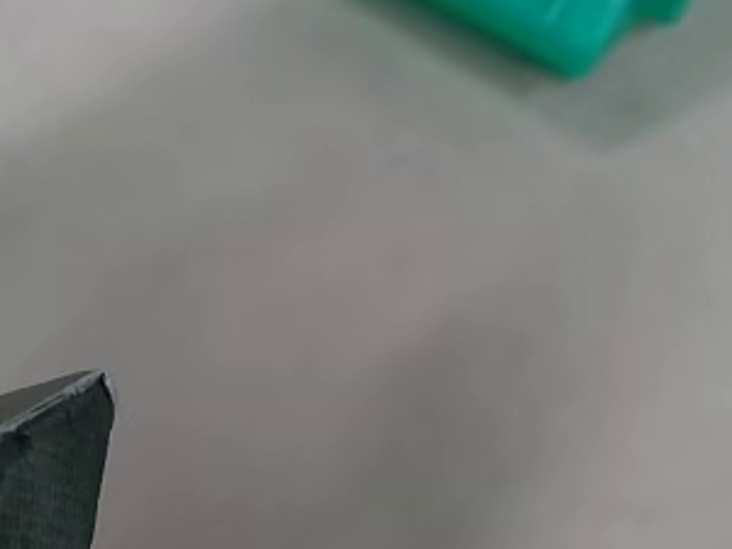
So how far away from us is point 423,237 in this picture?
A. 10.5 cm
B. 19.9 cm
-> B
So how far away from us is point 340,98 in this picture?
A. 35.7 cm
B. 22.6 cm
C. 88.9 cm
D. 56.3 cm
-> B
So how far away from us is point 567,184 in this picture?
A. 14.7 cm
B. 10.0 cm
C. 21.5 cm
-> C
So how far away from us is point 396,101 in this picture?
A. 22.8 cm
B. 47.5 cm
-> A
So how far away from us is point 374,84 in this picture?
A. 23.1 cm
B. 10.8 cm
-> A
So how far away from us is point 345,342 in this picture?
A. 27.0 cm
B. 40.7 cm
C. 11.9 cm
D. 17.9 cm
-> D
